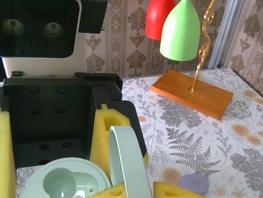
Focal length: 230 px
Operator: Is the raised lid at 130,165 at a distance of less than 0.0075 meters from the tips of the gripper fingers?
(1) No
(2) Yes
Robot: (1) No
